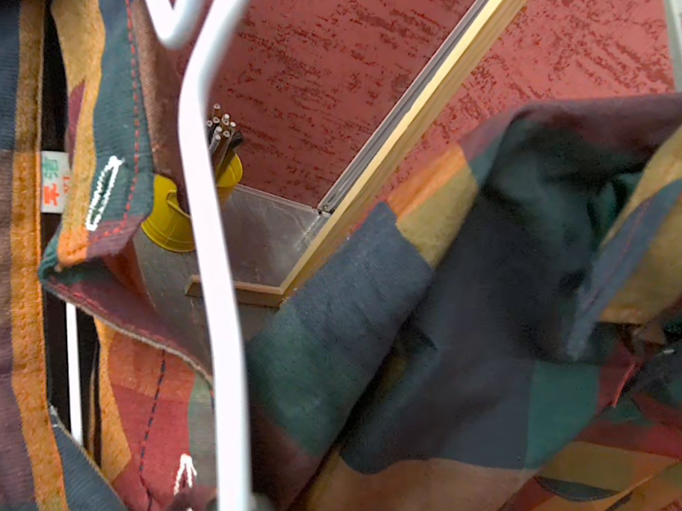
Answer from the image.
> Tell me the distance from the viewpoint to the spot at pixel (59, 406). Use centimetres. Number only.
13.8
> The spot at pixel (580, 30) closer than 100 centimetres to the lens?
Yes
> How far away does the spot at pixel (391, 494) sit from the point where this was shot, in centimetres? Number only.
27.7
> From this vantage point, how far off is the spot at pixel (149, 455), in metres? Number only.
0.139
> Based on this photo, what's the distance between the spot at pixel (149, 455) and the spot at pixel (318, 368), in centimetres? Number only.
9.0
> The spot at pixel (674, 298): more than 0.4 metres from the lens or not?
No
